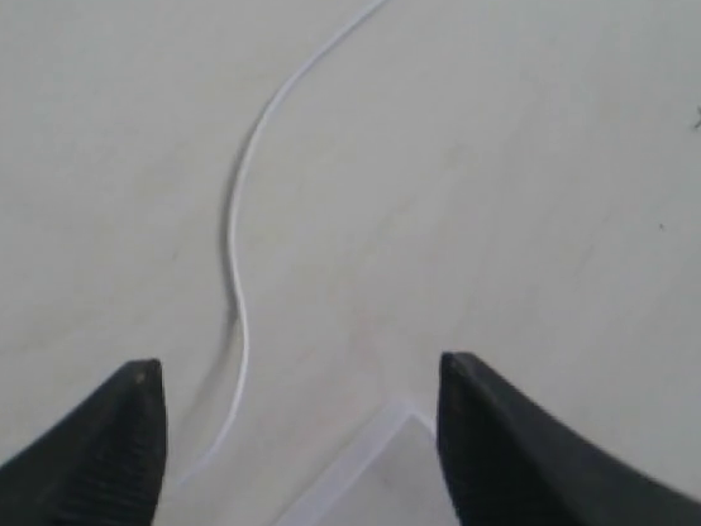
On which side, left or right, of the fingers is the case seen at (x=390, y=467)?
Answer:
Right.
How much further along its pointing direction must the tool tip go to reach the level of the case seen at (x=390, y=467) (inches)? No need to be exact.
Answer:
Roughly 2 inches.
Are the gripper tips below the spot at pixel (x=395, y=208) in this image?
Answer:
Yes.
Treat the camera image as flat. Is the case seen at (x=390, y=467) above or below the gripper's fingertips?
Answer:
Below.
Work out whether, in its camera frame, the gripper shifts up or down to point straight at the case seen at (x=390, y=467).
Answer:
Down.
